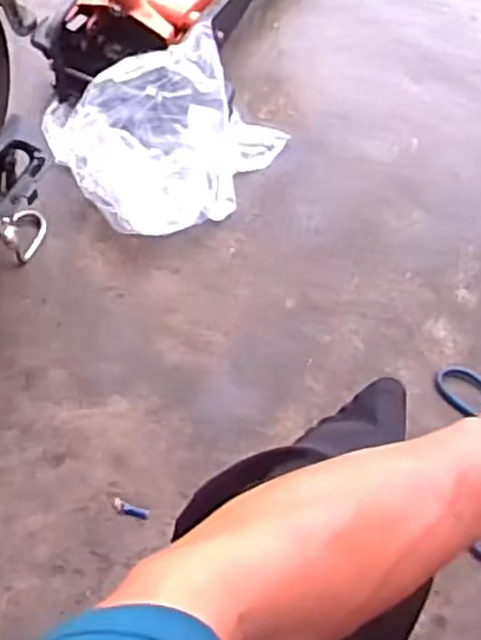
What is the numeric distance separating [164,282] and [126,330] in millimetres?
86

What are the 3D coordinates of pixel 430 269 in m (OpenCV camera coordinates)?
(0.272, -0.073, 1.101)

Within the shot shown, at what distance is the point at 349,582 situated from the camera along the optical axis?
1.125 feet

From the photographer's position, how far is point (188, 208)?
104.6 centimetres

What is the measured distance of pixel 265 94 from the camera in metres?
1.206

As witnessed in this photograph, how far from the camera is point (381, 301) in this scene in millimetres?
1016

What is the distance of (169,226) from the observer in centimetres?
100.3

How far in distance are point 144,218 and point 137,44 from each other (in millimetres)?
261

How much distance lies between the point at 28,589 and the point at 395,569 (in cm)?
60.7

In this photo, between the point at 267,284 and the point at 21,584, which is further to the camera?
the point at 267,284

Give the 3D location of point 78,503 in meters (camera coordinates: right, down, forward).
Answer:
(-0.192, 0.217, 0.858)

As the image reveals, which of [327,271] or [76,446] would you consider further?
[327,271]

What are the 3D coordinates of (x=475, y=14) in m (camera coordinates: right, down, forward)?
(0.399, -0.523, 1.319)

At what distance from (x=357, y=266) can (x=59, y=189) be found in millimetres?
442

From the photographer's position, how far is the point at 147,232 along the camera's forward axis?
1.005 m

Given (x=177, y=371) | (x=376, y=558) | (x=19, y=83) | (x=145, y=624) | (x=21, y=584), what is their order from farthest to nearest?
(x=19, y=83) → (x=177, y=371) → (x=21, y=584) → (x=376, y=558) → (x=145, y=624)

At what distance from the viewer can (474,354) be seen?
1013mm

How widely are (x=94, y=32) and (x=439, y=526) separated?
2.948 ft

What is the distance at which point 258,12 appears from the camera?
126.3 cm

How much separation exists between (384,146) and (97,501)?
2.218ft

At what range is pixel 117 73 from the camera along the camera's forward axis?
1000 mm

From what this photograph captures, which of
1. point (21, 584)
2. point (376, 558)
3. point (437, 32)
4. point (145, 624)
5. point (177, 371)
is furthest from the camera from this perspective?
point (437, 32)

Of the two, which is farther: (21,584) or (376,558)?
(21,584)
